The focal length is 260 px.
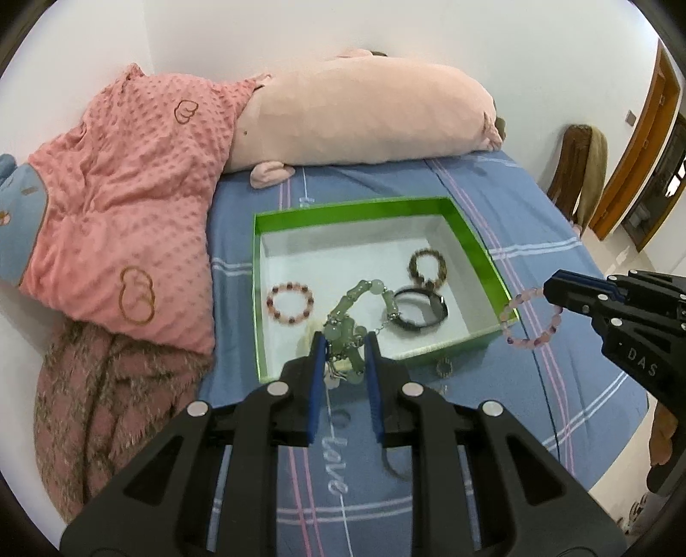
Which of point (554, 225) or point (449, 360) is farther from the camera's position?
point (554, 225)

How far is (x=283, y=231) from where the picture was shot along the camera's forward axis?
1.140 ft

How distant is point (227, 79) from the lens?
1.538ft

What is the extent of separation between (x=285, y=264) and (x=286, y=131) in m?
0.258

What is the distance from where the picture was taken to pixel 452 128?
18.18 inches

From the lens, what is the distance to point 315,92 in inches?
16.43

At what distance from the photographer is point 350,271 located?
1.187 feet

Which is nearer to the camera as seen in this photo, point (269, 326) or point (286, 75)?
point (269, 326)

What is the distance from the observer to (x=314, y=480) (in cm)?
21.0

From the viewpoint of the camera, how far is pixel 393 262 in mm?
375

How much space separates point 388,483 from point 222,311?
0.285m

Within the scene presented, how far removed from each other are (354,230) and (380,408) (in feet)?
1.040

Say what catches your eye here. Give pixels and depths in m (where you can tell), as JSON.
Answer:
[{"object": "brown bead bracelet", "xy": [428, 268]}, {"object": "pink dotted quilt", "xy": [129, 206], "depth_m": 0.246}, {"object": "pale green jade bracelet", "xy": [352, 306]}, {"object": "small ring", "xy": [445, 367]}, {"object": "brown fringed blanket", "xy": [107, 420]}, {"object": "pink bead bracelet", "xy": [532, 319]}]

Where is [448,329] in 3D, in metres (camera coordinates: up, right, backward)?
(-0.072, 0.136, -0.317)

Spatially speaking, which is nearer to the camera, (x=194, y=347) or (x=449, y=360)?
(x=194, y=347)

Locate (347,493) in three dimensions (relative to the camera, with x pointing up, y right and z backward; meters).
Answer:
(-0.228, 0.005, -0.203)

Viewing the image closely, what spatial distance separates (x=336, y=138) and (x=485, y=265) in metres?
0.337

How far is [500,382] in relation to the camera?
274mm
